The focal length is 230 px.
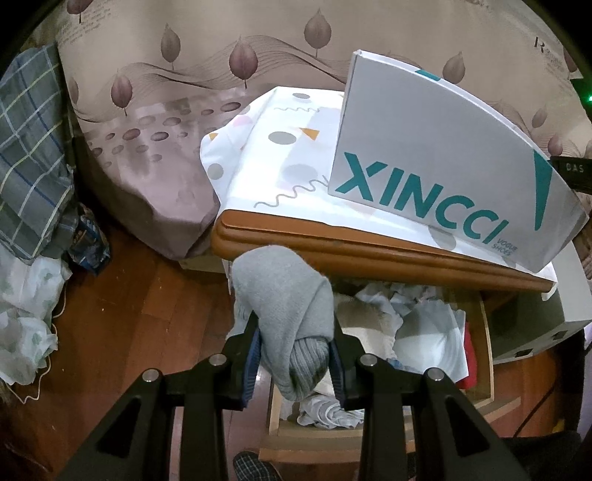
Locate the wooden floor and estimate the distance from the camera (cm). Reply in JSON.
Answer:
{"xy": [147, 315], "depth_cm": 58.5}

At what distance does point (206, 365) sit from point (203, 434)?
0.031 m

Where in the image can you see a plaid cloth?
(29, 155)

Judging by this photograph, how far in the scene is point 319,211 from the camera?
0.172 metres

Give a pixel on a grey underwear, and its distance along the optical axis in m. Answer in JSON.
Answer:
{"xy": [285, 296], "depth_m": 0.096}

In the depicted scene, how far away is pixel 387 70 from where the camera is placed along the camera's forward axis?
92 mm

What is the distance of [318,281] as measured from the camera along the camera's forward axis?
0.100 m

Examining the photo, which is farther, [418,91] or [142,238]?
[142,238]

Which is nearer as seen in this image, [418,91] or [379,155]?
[418,91]

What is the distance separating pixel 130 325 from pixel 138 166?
47.0 centimetres

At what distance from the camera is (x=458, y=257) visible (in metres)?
0.162

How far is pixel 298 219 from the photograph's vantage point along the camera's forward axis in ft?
0.546

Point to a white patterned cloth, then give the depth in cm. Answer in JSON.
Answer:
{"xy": [281, 158], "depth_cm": 20.9}

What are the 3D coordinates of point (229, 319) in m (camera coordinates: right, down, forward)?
(-0.180, 0.185, 0.615)

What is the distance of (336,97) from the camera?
354 mm

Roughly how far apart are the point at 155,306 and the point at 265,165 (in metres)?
0.618

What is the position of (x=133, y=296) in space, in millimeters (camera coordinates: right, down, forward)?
(-522, 138, 610)

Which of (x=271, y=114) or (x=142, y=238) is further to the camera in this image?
(x=142, y=238)

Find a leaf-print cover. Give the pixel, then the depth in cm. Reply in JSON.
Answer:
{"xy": [155, 147], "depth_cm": 42.6}

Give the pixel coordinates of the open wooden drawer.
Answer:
(485, 351)

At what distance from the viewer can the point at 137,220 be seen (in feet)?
1.865

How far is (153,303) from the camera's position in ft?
1.997

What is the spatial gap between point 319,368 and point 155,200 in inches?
21.11
